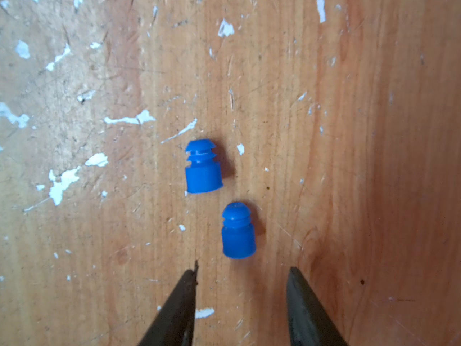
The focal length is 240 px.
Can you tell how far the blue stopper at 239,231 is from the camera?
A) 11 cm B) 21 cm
A
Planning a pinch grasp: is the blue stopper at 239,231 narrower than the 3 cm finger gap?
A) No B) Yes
B
